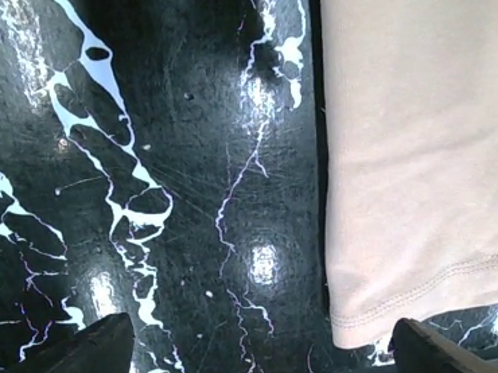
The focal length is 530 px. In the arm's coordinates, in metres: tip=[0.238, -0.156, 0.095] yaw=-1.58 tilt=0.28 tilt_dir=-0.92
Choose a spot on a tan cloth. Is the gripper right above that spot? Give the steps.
Tan cloth: pixel (482, 50)
Spot straight below the gripper: (221, 173)
Gap right in the image ≈ 0.103 m
Gap up in the image ≈ 0.044 m
Image right, in the arm's axes = (cos(yaw), sin(yaw)) = (cos(-1.58), sin(-1.58)) = (-0.009, -1.000)
Image up, in the arm's axes = (-sin(yaw), cos(yaw)) = (1.000, -0.009)
Move = gap right × image right + gap up × image up = 0.103 × (-0.009, -1.000) + 0.044 × (1.000, -0.009) = (0.043, -0.103) m
Target = tip + move = (0.238, -0.156) + (0.043, -0.103) = (0.281, -0.259) m
Length of the move = √(0.043² + (-0.103)²) = 0.112 m
Lined up (within 0.02 m)? 0.112 ≥ 0.02, so no
